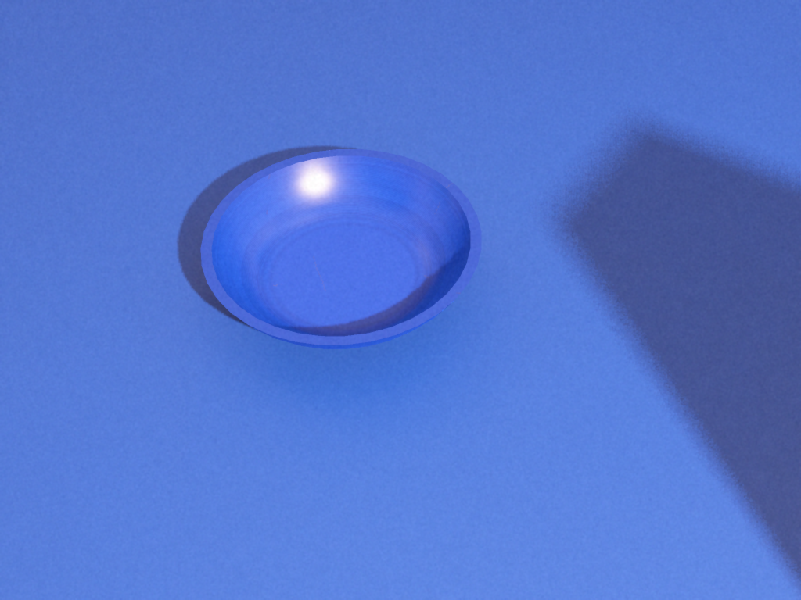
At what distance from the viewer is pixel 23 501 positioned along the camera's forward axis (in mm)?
332

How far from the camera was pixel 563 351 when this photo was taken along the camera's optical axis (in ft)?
1.182

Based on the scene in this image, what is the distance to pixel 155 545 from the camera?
32.2 cm

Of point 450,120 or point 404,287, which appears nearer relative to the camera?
point 404,287

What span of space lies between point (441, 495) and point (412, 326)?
4.5 cm

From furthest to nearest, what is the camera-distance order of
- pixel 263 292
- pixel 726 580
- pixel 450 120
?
pixel 450 120
pixel 263 292
pixel 726 580

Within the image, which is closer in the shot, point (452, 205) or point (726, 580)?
point (726, 580)

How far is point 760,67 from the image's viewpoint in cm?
44.3

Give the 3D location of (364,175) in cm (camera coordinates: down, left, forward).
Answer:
(-3.7, 1.0, 39.3)

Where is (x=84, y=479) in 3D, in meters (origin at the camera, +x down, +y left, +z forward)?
(0.045, 0.079, 0.336)

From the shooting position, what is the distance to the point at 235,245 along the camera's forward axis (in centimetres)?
37.7

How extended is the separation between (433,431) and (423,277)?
0.051 metres

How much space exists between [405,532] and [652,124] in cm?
17.0

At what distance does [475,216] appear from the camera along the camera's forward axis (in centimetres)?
37.2

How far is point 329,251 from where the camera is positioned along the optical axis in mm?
384

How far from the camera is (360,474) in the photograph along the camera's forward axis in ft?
1.098

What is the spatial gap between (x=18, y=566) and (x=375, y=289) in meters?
0.120

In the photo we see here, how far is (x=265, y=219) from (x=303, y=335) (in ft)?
0.182

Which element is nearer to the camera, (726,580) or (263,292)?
(726,580)

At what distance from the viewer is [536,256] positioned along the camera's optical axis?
38.5cm

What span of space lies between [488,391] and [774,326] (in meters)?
0.081

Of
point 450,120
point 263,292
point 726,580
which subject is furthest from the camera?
point 450,120

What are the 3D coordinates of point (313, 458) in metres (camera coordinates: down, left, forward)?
(0.040, 0.022, 0.339)
